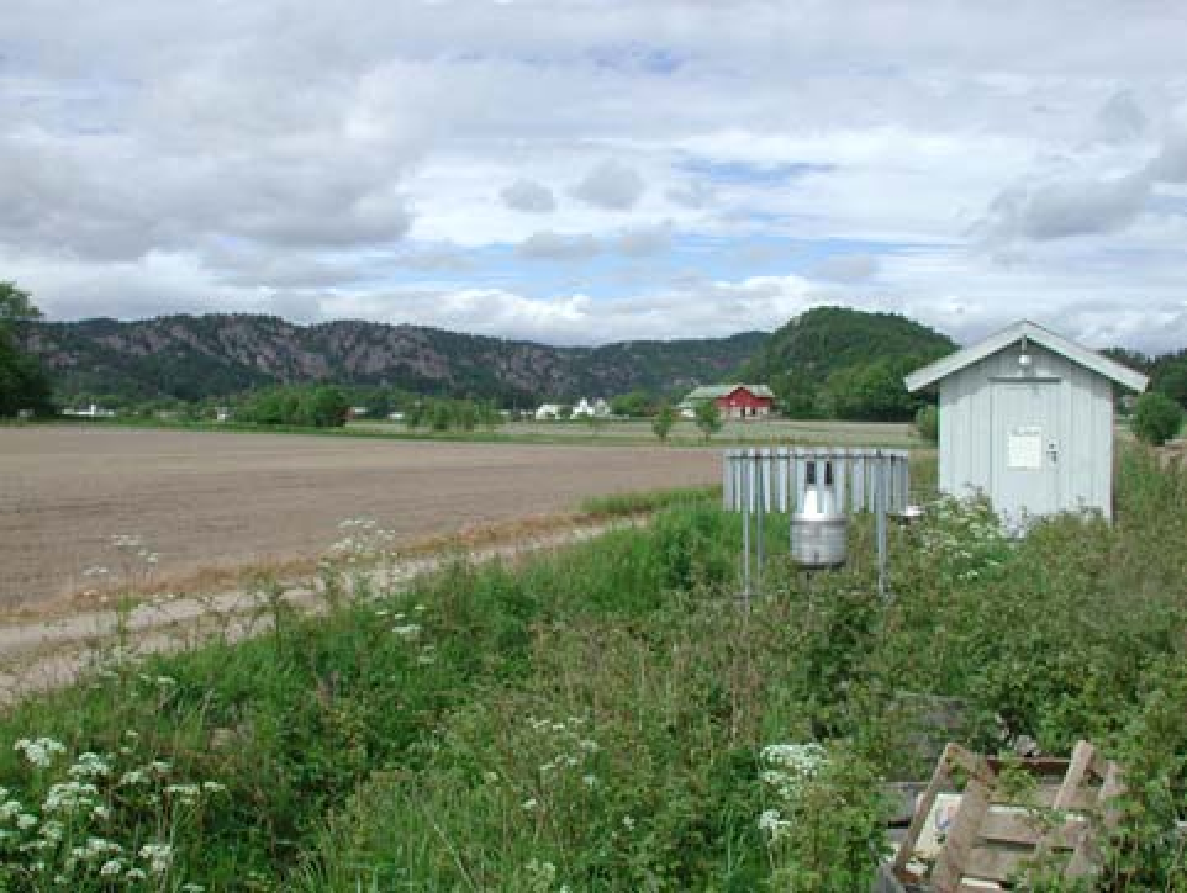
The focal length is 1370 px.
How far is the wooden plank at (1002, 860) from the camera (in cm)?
485.2
